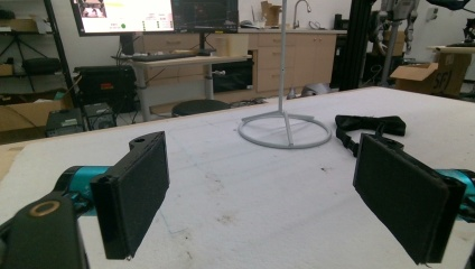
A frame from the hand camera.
Estimate how far the strap at [369, 126] lies from the surface at [17, 73] in the physical scene. A rough figure will do.
Answer:
About 3009 mm apart.
Camera-to-strap at [369, 126] range? A rough figure will do.
Answer:
The camera is 368 mm from the strap at [369, 126].
How far away from the viewer does the surface at [251, 193] sit? A rough figure will do.
Answer:
It's about 227 mm away.
Guess how far the surface at [316, 50] is from the lens. A rough figure will do.
Answer:
Close to 3263 mm.
Of the two, the surface at [17, 73] and the surface at [219, 52], which is closest to the camera?
Answer:
Should be the surface at [219, 52].
Please identify which of the surface at [208, 160] and the surface at [336, 213] is nearest the camera.
Answer:
The surface at [336, 213] is nearer.
How much distance separates the camera from the surface at [306, 63]? A rough figure will do.
Answer:
It's about 3250 mm away.
